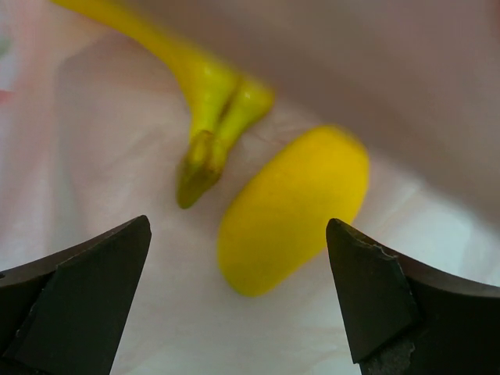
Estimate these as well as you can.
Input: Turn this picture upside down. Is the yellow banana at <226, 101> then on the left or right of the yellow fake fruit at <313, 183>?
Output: right
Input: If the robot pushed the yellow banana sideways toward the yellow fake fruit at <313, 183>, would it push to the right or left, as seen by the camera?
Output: right
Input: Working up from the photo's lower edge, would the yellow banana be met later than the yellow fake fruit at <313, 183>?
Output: yes
